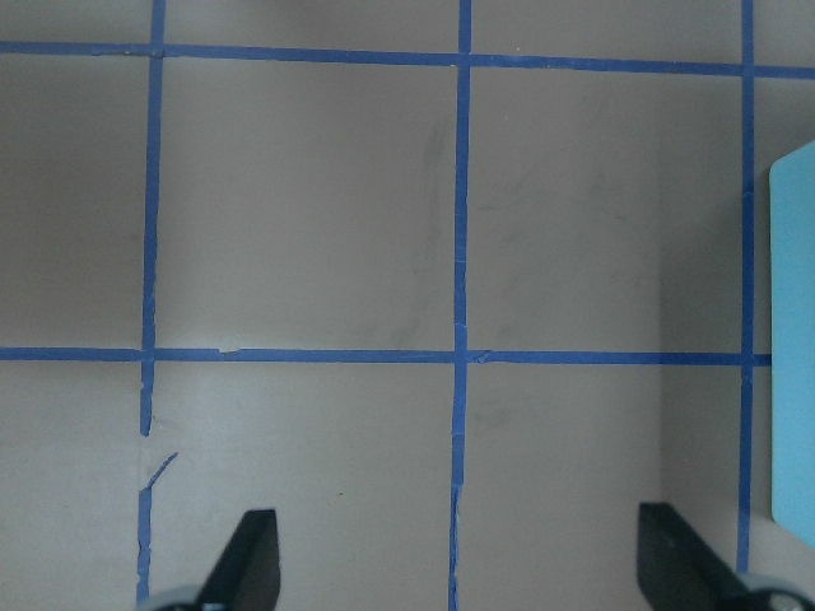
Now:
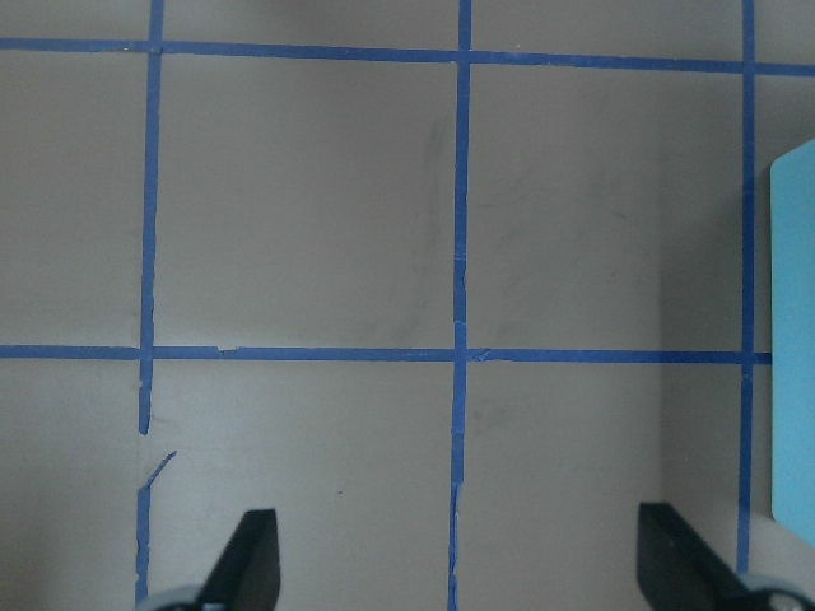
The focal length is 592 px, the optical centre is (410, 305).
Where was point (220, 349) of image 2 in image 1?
[222, 351]
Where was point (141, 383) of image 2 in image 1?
[143, 385]
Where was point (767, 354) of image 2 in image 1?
[766, 356]
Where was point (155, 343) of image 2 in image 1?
[157, 345]
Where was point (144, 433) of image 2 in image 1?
[145, 435]
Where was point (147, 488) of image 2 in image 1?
[148, 489]
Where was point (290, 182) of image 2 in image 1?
[291, 185]
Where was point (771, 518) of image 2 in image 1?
[771, 520]
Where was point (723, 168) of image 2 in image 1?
[723, 170]
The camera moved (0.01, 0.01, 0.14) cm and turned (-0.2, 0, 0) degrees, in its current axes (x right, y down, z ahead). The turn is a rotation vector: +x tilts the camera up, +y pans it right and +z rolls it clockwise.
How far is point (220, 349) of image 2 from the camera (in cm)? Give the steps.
Match in image 1: (222, 351)
Lens distortion: small
Corrected for the turn = (222, 351) rotated by (0.2, 0, 0) degrees = (222, 349)
Shift in x = 222 - 220 = 2 px, too small to triangulate
Estimated depth ~ 46.5 cm
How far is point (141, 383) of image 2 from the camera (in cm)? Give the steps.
Match in image 1: (143, 385)
Lens distortion: small
Corrected for the turn = (143, 385) rotated by (0.2, 0, 0) degrees = (143, 383)
Shift in x = 143 - 141 = 2 px, too small to triangulate
Estimated depth ~ 46.2 cm
